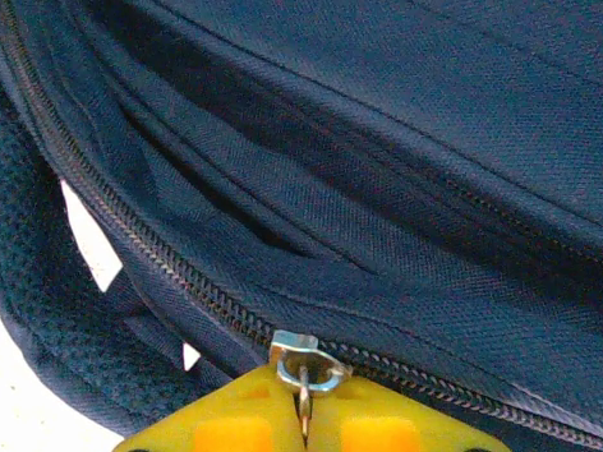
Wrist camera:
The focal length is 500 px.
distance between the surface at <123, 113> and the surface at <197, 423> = 9.1 centimetres
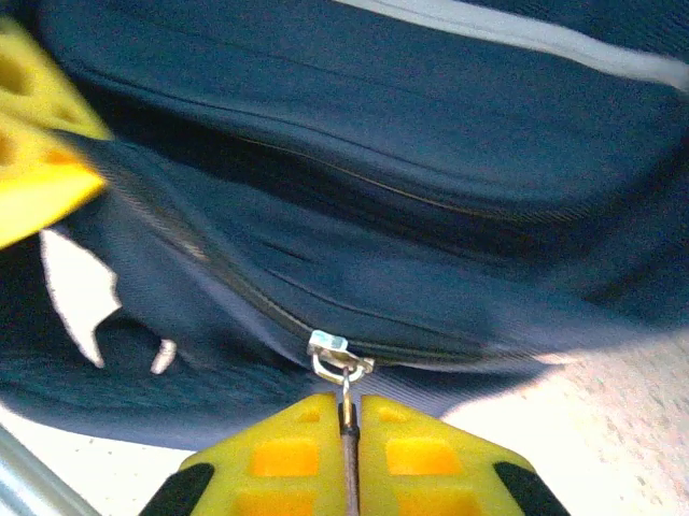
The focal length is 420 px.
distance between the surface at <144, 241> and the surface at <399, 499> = 9.5 centimetres
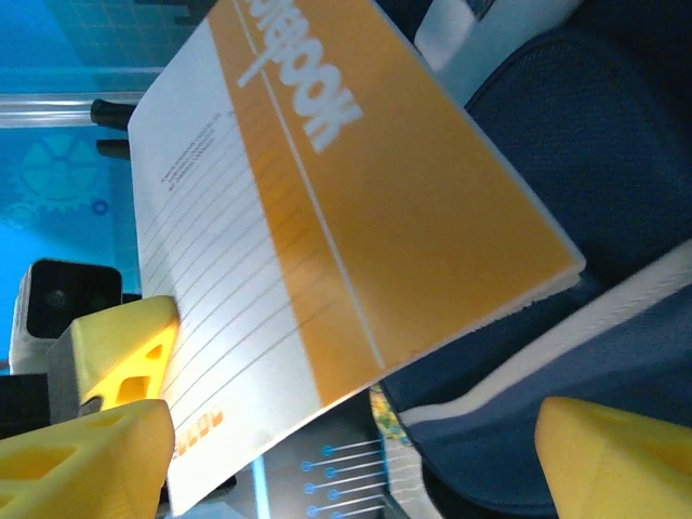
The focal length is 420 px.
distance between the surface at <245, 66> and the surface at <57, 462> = 14.3 centimetres
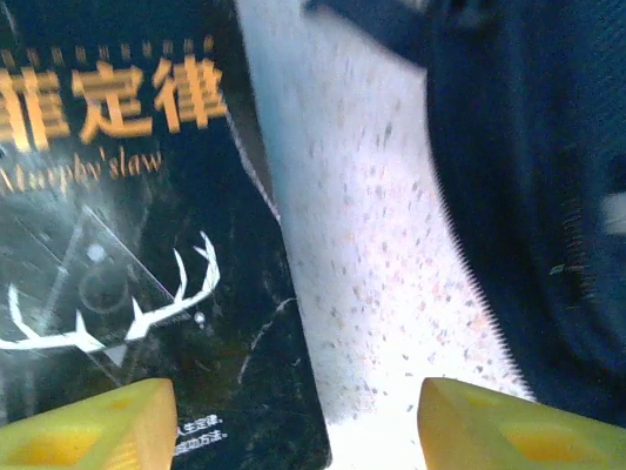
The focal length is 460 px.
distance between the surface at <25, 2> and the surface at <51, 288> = 10.4 centimetres
